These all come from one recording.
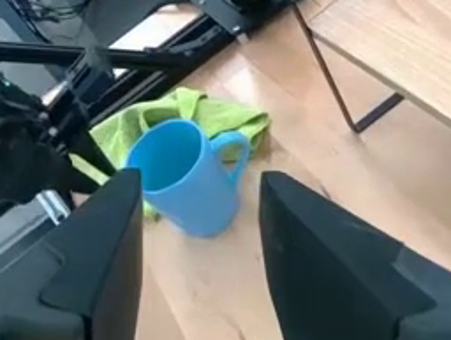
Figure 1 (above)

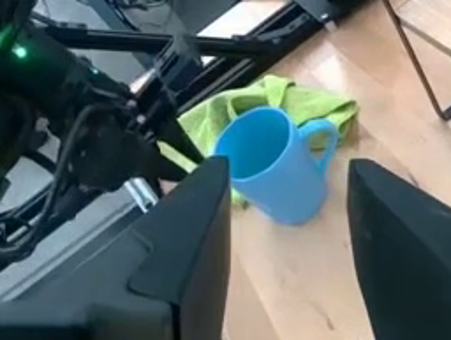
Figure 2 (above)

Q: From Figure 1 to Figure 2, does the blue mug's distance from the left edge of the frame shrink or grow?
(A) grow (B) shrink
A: A
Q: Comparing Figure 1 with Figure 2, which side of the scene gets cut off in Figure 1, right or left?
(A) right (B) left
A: B
